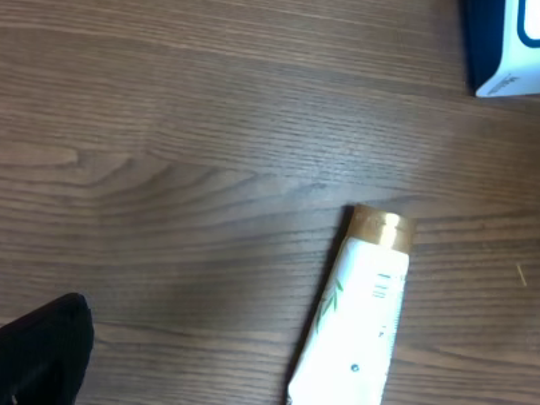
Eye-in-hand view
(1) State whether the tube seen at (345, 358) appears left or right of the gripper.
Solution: right
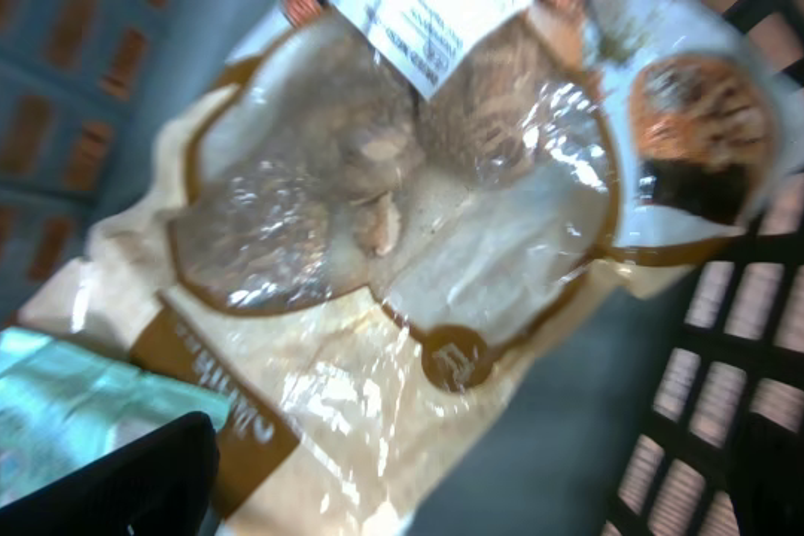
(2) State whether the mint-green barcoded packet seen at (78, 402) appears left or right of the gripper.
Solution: left
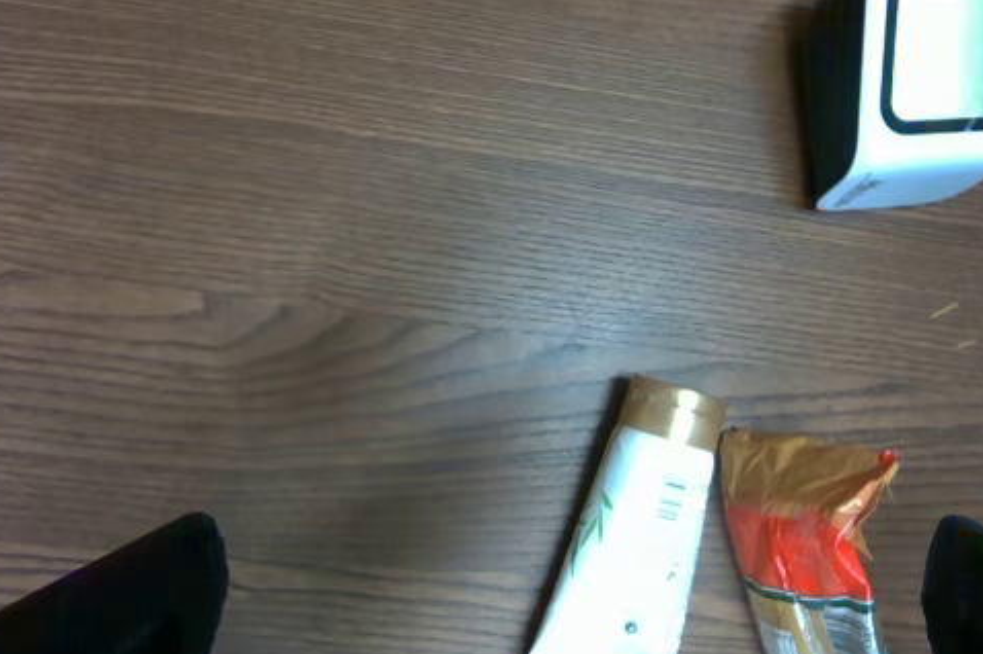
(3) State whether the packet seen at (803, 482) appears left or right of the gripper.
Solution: right
